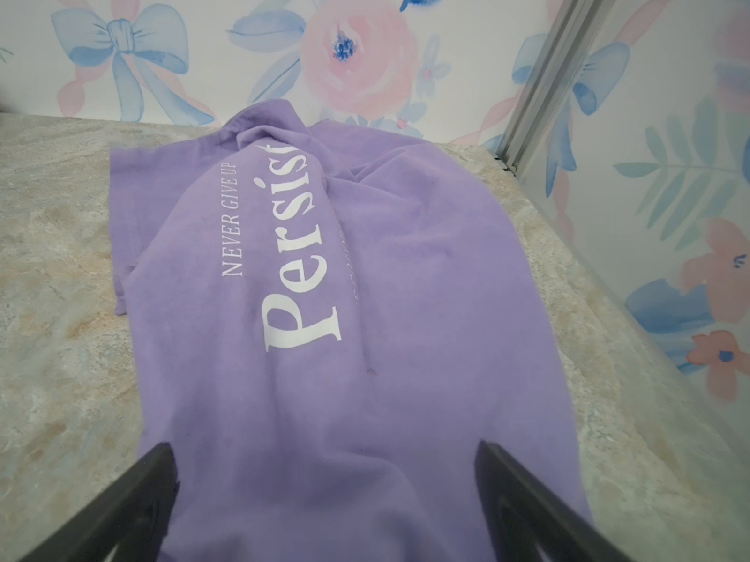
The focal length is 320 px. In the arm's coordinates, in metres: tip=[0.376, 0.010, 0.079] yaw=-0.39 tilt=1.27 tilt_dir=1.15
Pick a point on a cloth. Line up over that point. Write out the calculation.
Cloth: pixel (342, 338)
Going straight down, the gripper lands at: (313, 515)
Offset right in the image ≈ 0.012 m
Offset up in the image ≈ 0.068 m
Image right, in the arm's axes = (cos(yaw), sin(yaw)) = (cos(-0.39), sin(-0.39)) = (0.925, -0.380)
Image up, in the arm's axes = (-sin(yaw), cos(yaw)) = (0.380, 0.925)
Move = offset right × image right + offset up × image up = 0.012 × (0.925, -0.380) + 0.068 × (0.380, 0.925) = (0.037, 0.058) m
New position = tip + move = (0.376, 0.010) + (0.037, 0.058) = (0.413, 0.068) m
Length of the move = √(0.037² + 0.058²) = 0.069 m
Lined up already (within 0.02 m)? 0.069 ≥ 0.02, so no
